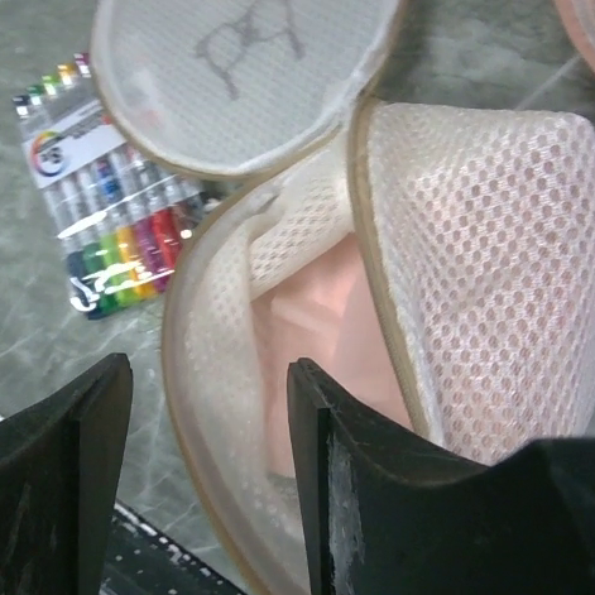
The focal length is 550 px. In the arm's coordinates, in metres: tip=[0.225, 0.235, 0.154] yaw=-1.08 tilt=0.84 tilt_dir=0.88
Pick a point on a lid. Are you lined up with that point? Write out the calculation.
Lid: pixel (233, 78)
Spot straight below the gripper: (289, 329)
Error right in the image ≈ -0.045 m
Error up in the image ≈ 0.114 m
Image right, in the arm's axes = (cos(yaw), sin(yaw)) = (cos(-1.08), sin(-1.08)) = (0.471, -0.882)
Image up, in the arm's axes = (-sin(yaw), cos(yaw)) = (0.882, 0.471)
Move = error right × image right + error up × image up = -0.045 × (0.471, -0.882) + 0.114 × (0.882, 0.471) = (0.079, 0.093) m
Target = tip + move = (0.225, 0.235) + (0.079, 0.093) = (0.304, 0.328) m
Length of the move = √(0.079² + 0.093²) = 0.122 m
Lined up (within 0.02 m)? 0.122 ≥ 0.02, so no
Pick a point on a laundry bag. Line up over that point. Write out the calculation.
Laundry bag: pixel (403, 255)
Spot straight below the gripper: (289, 329)
Error right in the image ≈ 0.046 m
Error up in the image ≈ 0.030 m
Image right, in the arm's axes = (cos(yaw), sin(yaw)) = (cos(-1.08), sin(-1.08)) = (0.471, -0.882)
Image up, in the arm's axes = (-sin(yaw), cos(yaw)) = (0.882, 0.471)
Move = error right × image right + error up × image up = 0.046 × (0.471, -0.882) + 0.030 × (0.882, 0.471) = (0.048, -0.026) m
Target = tip + move = (0.225, 0.235) + (0.048, -0.026) = (0.273, 0.209) m
Length of the move = √(0.048² + (-0.026)²) = 0.055 m
Lined up before the move (within 0.02 m)? 0.055 ≥ 0.02, so no
